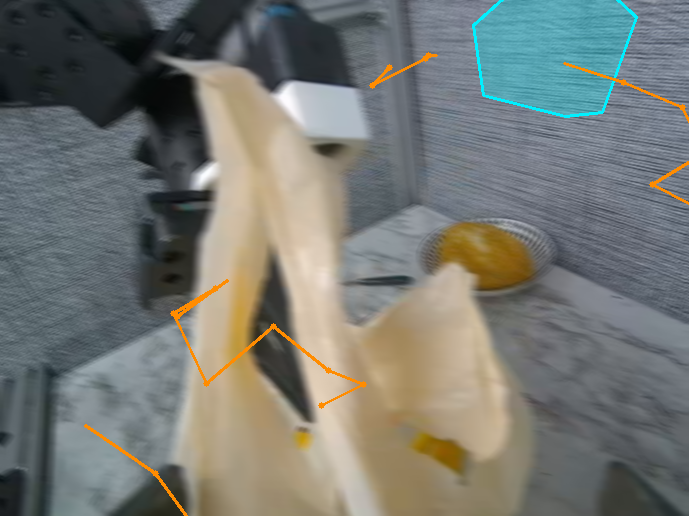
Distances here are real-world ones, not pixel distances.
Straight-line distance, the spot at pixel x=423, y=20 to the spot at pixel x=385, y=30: 3.3 in.
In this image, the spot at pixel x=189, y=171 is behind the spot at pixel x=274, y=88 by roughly 3.3 in.
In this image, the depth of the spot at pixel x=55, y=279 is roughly 29.2 in.
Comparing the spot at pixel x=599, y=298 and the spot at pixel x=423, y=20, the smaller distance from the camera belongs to the spot at pixel x=599, y=298.
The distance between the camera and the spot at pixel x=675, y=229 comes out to 19.3 in.
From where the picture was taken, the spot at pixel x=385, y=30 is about 32.2 in away.
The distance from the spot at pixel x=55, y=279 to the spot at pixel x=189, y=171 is 25.1 in.
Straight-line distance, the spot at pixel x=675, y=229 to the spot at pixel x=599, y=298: 5.2 in.
